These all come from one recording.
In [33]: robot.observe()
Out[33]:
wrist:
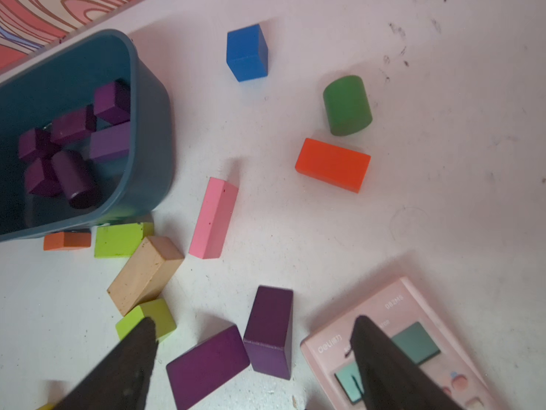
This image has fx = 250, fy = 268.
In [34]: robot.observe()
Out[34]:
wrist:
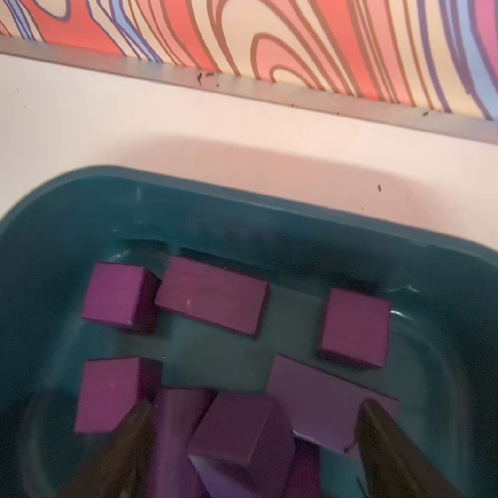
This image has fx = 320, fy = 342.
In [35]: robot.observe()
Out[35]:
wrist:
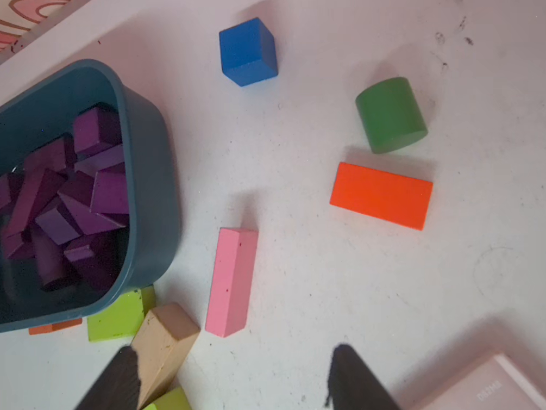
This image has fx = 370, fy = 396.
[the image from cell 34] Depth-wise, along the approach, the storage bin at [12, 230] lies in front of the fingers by 3 inches.
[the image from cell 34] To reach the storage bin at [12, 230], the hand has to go left.
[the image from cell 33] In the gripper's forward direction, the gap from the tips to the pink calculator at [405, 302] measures 2 inches.
